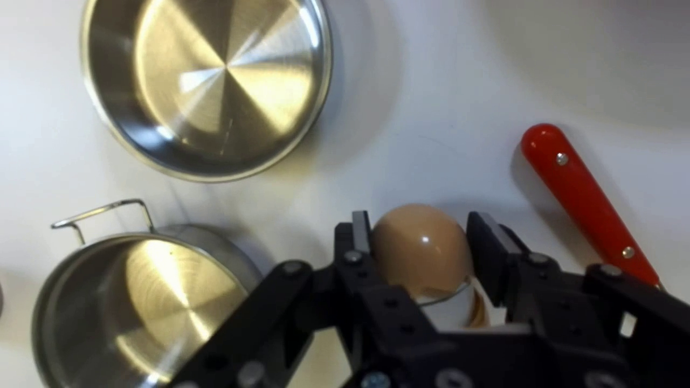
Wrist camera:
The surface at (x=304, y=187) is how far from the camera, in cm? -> ~18.8 centimetres.
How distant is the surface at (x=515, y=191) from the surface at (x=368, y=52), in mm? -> ~91 millimetres.
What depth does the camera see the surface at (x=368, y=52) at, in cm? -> ~17.5 centimetres.
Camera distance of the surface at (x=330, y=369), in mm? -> ~206 millimetres.
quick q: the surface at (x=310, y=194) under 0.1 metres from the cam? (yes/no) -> No.
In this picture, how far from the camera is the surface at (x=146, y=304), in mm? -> ~202 millimetres.
